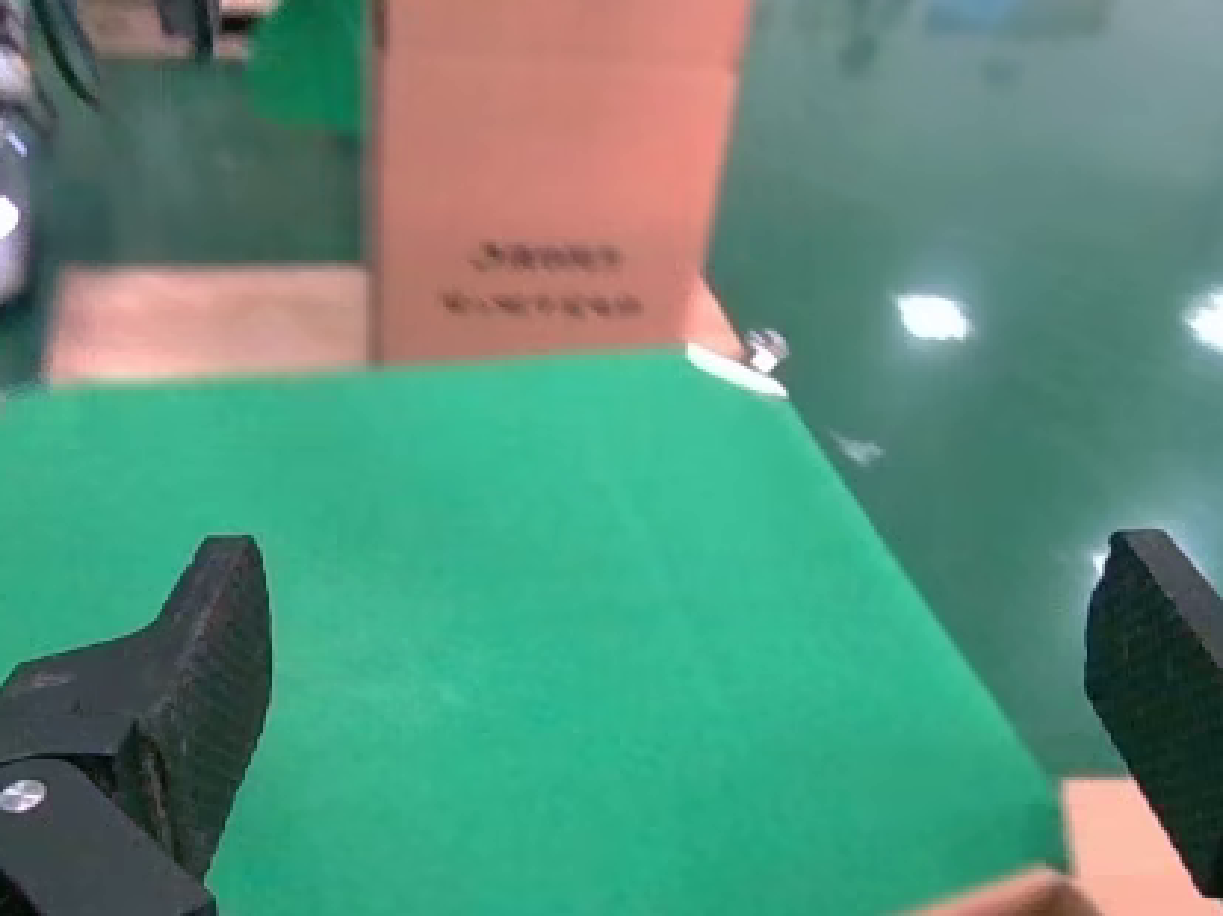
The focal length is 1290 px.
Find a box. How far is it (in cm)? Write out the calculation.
Position in the image: (565, 16)
Edges: (373, 93), (734, 93)
Size in pixels = 734 − 373 = 361 px
Physical size ≈ 38.8 cm
Depth = focal length × physical size ÷ size in pixels = 1290 × 38.8 ÷ 361 = 138.6 cm
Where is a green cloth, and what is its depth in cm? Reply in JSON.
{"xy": [645, 754], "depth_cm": 65.4}
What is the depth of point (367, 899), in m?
0.57
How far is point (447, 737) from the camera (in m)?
0.65
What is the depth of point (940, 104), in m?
2.86
